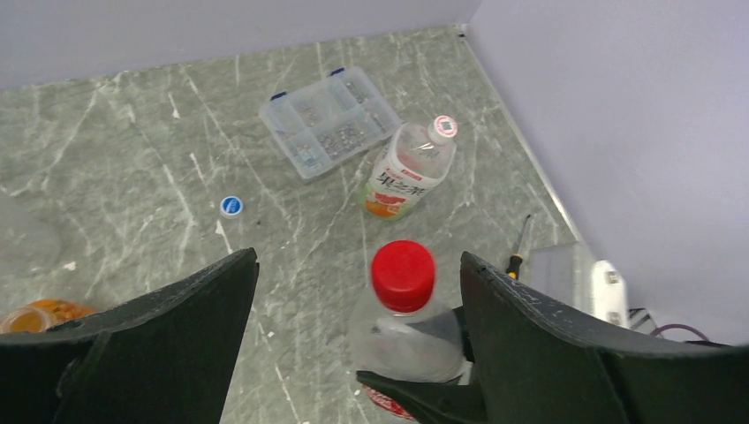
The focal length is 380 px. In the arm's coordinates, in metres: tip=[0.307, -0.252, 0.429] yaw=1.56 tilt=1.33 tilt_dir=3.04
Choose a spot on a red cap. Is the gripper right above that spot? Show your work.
Red cap: pixel (404, 268)
Where the gripper would land: (264, 348)
Gap right in the image ≈ 0.030 m
Gap up in the image ≈ 0.006 m
Image right, in the arm's axes = (cos(yaw), sin(yaw)) = (cos(1.56), sin(1.56)) = (0.011, 1.000)
Image up, in the arm's axes = (-sin(yaw), cos(yaw)) = (-1.000, 0.011)
Move = gap right * image right + gap up * image up = 0.030 * (0.011, 1.000) + 0.006 * (-1.000, 0.011) = (-0.006, 0.030) m
New position = tip + move = (0.307, -0.252) + (-0.006, 0.030) = (0.301, -0.222) m
Length of the move = sqrt((-0.006)^2 + 0.030^2) = 0.031 m
Lined up (within 0.02 m)? 0.031 >= 0.02, so no
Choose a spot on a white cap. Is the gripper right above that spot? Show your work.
White cap: pixel (443, 128)
Where the gripper would land: (264, 348)
Gap right in the image ≈ 0.151 m
Gap up in the image ≈ 0.225 m
Image right, in the arm's axes = (cos(yaw), sin(yaw)) = (cos(1.56), sin(1.56)) = (0.011, 1.000)
Image up, in the arm's axes = (-sin(yaw), cos(yaw)) = (-1.000, 0.011)
Move = gap right * image right + gap up * image up = 0.151 * (0.011, 1.000) + 0.225 * (-1.000, 0.011) = (-0.223, 0.153) m
New position = tip + move = (0.307, -0.252) + (-0.223, 0.153) = (0.084, -0.099) m
Length of the move = sqrt((-0.223)^2 + 0.153^2) = 0.270 m
Lined up (within 0.02 m)? 0.270 >= 0.02, so no
